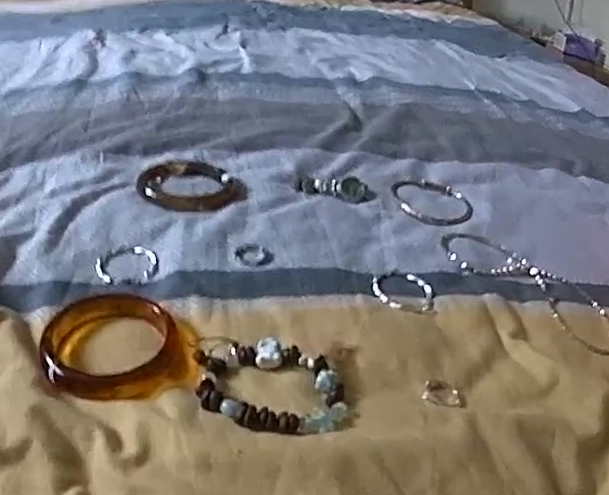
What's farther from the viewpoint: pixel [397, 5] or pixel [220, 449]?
Pixel [397, 5].
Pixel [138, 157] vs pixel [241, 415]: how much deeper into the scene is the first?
23 centimetres.
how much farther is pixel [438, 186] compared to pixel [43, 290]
18 centimetres.
